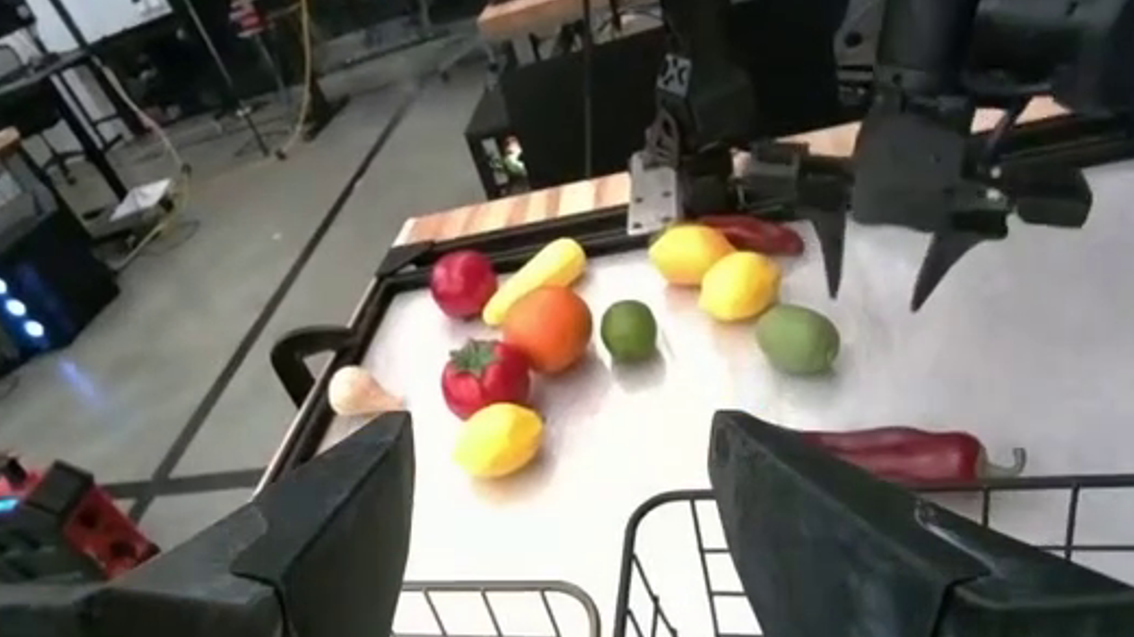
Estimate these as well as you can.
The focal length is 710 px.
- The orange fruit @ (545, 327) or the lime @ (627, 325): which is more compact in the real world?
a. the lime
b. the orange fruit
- a. the lime
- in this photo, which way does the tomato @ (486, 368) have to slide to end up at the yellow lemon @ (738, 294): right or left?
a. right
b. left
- a. right
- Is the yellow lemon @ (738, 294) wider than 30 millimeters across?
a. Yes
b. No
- a. Yes
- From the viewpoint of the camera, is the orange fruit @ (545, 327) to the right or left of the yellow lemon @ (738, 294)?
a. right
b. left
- b. left
